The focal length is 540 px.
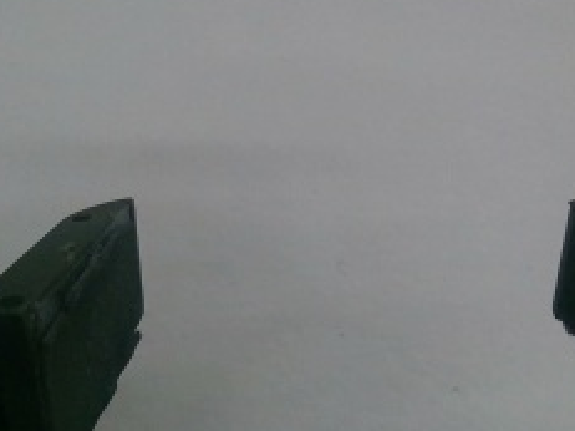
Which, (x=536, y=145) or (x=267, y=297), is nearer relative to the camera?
(x=267, y=297)

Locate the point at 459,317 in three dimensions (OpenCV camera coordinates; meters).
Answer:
(0.051, 0.031, 0.160)

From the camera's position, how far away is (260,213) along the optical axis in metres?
0.166

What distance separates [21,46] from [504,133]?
7.05 inches

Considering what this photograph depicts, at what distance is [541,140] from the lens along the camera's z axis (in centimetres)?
21.5

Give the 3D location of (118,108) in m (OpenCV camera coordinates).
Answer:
(-0.055, -0.035, 0.176)

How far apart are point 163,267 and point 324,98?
0.091 meters

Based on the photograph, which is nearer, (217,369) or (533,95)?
(217,369)

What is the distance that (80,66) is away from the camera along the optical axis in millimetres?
183

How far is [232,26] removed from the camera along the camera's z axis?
0.211m

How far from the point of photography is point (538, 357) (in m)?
0.159

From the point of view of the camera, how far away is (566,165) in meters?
0.209

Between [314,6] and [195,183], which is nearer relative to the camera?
[195,183]

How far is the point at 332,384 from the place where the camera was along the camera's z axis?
0.141 m

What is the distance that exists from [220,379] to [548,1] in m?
0.259

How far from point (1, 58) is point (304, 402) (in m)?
0.145

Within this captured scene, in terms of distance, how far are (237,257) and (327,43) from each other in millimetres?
107

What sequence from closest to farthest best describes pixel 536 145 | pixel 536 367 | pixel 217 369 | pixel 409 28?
pixel 217 369
pixel 536 367
pixel 536 145
pixel 409 28

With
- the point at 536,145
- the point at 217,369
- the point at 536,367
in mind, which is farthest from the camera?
the point at 536,145

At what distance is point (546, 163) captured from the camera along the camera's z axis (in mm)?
208

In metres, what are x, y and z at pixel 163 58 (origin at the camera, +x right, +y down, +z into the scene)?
(-0.044, -0.056, 0.193)

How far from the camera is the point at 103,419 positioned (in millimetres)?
123

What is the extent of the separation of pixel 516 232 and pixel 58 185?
14.8cm
